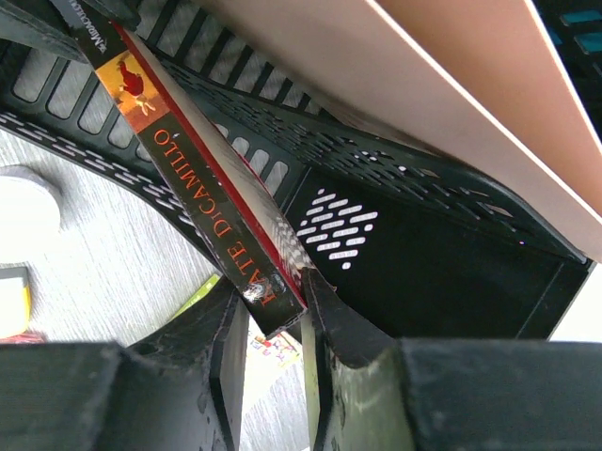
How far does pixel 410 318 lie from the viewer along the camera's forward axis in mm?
247

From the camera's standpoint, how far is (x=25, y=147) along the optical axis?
11.80 inches

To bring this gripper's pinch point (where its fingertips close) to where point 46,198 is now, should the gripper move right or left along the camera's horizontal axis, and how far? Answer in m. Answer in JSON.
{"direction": "left", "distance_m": 0.169}

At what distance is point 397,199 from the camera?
289 mm

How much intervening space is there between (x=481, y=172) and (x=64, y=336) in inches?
14.39

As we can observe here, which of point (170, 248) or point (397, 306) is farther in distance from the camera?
point (170, 248)

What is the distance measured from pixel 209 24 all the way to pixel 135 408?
35.0cm

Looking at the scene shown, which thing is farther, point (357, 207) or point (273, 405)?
point (273, 405)

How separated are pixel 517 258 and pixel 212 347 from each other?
0.606 ft

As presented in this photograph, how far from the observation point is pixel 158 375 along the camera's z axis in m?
0.042

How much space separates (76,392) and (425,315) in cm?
23.0

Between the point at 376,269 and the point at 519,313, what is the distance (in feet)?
0.325

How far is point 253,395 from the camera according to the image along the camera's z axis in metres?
0.440

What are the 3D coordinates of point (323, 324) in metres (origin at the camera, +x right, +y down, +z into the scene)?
(0.005, 0.022, 0.089)

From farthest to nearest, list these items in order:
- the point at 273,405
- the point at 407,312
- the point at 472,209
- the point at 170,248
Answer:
the point at 273,405, the point at 170,248, the point at 407,312, the point at 472,209

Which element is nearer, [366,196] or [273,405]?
[366,196]

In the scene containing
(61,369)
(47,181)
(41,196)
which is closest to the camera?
(61,369)

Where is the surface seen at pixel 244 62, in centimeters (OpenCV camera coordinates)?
(-5.0, -14.2, 35.3)

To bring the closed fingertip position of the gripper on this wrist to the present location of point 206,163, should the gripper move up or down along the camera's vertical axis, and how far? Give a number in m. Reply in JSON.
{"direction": "up", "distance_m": 0.035}

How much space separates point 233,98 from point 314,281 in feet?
0.551

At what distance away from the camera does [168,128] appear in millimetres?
116

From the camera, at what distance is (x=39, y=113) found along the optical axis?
0.294 m

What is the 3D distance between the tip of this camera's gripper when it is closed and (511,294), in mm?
129

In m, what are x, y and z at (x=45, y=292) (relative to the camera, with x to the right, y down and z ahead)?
(-0.219, 0.058, 0.337)

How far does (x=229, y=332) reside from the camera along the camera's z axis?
3.41 inches

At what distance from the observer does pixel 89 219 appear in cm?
33.6

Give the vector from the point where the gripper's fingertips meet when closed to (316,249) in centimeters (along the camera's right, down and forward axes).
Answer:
(2.2, 0.3, 19.1)
